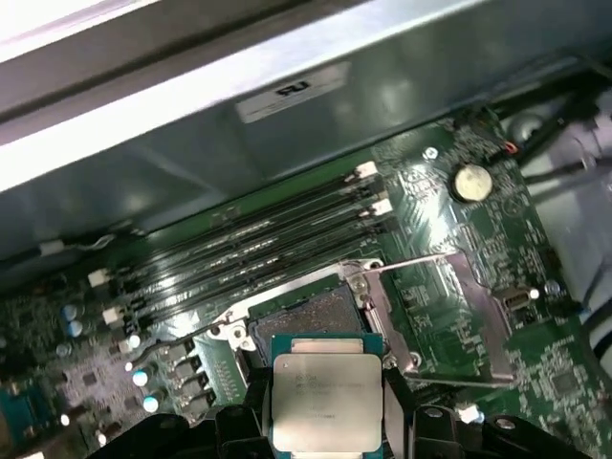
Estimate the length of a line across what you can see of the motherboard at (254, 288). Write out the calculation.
True size ≈ 30.3 cm
Endpoints: (19, 289), (565, 287)
Apparent size = sqrt((565 - 19)^2 + (289 - 287)^2) = 546 px
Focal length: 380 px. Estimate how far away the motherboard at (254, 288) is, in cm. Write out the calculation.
Depth = focal length * true size / apparent size = 380 * 30.3 / 546 = 21.1 cm
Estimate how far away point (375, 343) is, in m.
0.156
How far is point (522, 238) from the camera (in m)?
0.210
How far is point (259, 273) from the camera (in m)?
0.206
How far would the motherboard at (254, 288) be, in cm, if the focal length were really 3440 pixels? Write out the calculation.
Depth = focal length * true size / apparent size = 3440 * 30.3 / 546 = 190.9 cm
